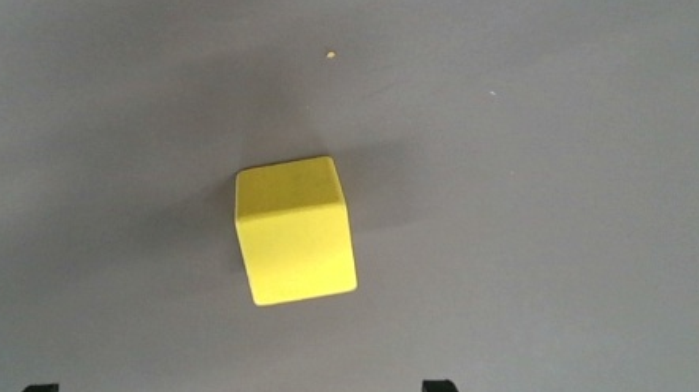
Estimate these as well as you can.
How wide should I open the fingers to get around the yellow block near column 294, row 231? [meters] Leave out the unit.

0.049

